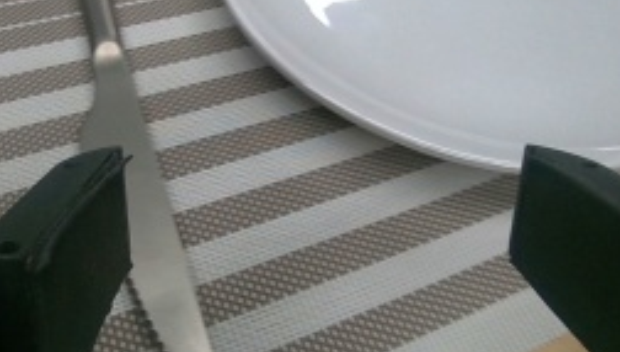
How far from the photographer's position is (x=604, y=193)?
83mm

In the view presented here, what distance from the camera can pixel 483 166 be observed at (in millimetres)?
156

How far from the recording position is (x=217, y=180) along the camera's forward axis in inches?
6.28

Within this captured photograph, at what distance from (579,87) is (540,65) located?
0.016 metres

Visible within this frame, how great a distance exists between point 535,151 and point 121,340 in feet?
0.338

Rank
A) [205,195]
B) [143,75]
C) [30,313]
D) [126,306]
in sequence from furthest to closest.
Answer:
[143,75] → [205,195] → [126,306] → [30,313]

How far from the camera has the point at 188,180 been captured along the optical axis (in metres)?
0.158

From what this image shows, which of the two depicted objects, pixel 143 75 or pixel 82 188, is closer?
pixel 82 188

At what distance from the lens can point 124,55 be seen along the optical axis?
0.571 ft

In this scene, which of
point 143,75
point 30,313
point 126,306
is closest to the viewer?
point 30,313

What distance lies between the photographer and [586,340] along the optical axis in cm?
8.7

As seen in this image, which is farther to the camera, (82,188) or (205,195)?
(205,195)

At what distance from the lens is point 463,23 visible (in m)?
0.212

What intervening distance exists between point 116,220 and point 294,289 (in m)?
0.069

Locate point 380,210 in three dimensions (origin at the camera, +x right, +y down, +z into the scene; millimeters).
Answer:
(20, 10, 163)

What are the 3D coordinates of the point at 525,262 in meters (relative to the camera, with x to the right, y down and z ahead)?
(0.038, 0.015, 0.101)

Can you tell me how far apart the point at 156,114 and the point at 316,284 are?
0.074 metres

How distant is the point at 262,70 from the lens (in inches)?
7.33

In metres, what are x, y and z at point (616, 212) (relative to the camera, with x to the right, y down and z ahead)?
(0.043, 0.005, 0.080)

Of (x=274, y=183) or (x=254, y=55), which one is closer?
(x=274, y=183)

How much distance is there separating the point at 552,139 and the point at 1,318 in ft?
0.536

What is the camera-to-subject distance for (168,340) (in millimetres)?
131

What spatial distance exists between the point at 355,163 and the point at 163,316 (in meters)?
0.074
